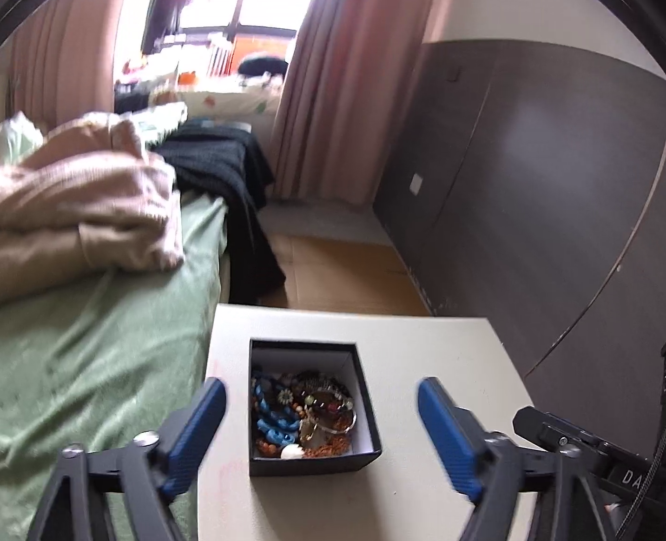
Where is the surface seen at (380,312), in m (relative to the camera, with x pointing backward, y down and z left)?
(-1.081, 0.158, -0.183)

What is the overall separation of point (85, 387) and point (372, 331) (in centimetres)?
35.6

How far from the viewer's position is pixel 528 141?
68.2 centimetres

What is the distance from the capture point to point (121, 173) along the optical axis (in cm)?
35.7

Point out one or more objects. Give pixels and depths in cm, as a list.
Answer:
- white table [411,342]: 37.1 cm
- black jewelry box [313,465]: 18.2 cm

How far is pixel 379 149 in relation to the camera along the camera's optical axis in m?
1.507

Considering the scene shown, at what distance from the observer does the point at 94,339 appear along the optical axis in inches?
9.60

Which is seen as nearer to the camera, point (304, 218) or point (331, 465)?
point (331, 465)

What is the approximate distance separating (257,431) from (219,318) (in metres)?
0.164

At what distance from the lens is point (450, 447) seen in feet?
0.233

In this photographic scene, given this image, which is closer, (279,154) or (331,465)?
(331,465)

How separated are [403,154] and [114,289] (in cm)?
150.9

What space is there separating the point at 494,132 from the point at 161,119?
1266 millimetres

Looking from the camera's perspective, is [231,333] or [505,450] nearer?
[505,450]

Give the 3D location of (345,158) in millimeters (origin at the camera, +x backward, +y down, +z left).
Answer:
(-1554, -642, -76)

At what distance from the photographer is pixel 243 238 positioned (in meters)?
0.714

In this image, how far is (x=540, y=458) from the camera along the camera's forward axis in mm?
56

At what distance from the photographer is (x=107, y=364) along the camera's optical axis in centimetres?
22.5
